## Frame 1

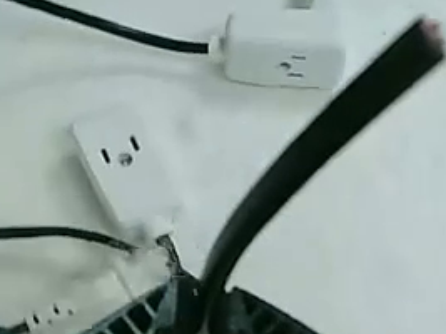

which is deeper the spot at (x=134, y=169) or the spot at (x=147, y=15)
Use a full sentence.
Checking the spot at (x=134, y=169) against the spot at (x=147, y=15), the farther from the camera turns out to be the spot at (x=147, y=15).
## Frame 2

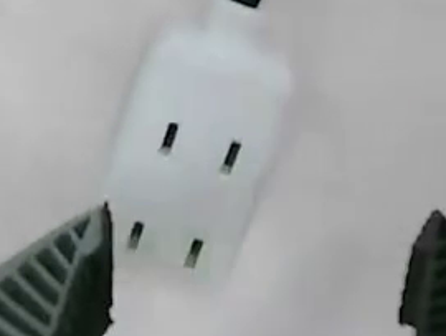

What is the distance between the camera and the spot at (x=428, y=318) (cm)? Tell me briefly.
The spot at (x=428, y=318) sits 10.3 centimetres from the camera.
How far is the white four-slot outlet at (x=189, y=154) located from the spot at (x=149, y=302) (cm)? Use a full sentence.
From the white four-slot outlet at (x=189, y=154) to the spot at (x=149, y=302) it is 4.0 centimetres.
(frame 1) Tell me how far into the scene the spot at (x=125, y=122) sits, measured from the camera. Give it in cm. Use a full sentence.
The distance between the lens and the spot at (x=125, y=122) is 29.0 centimetres.
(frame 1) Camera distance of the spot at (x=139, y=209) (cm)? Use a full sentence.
By my estimate, the spot at (x=139, y=209) is 27.3 centimetres from the camera.
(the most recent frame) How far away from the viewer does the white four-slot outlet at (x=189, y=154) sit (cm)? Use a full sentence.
The estimated depth of the white four-slot outlet at (x=189, y=154) from the camera is 16.4 centimetres.
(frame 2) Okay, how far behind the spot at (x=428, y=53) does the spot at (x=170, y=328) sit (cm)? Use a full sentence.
The spot at (x=170, y=328) is farther from the camera than the spot at (x=428, y=53) by 2.7 centimetres.
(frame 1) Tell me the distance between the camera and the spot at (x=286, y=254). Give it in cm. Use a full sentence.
Along the camera's viewing axis, the spot at (x=286, y=254) is 28.2 centimetres out.
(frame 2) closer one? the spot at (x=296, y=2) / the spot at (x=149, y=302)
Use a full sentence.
Of the spot at (x=296, y=2) and the spot at (x=149, y=302), the lower depth value goes to the spot at (x=296, y=2).
